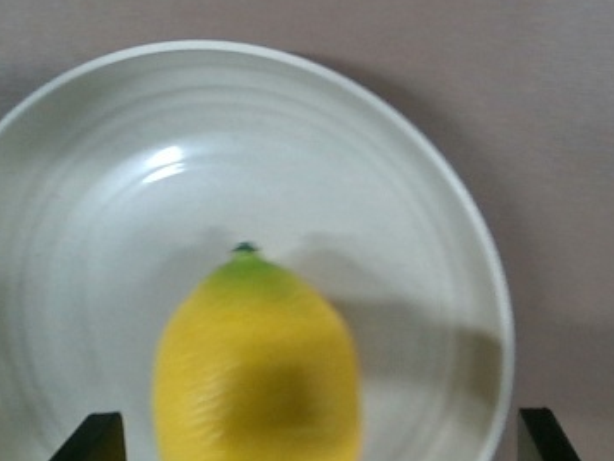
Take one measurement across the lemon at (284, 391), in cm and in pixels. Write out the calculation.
Physical span ≈ 5.8 cm
Endpoints: (153, 397), (358, 389)
Apparent span = √((358 - 153)² + (397 - 389)²) = 205 px
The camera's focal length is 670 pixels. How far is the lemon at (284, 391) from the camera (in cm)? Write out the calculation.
Distance from the camera = focal length × physical span / apparent span = 670 × 5.8 / 205 = 19.0 cm
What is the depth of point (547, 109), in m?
0.23
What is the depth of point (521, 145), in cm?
22.8
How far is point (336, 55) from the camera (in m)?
0.23
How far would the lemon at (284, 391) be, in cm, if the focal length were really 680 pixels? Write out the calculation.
Distance from the camera = focal length × physical span / apparent span = 680 × 5.8 / 205 = 19.2 cm
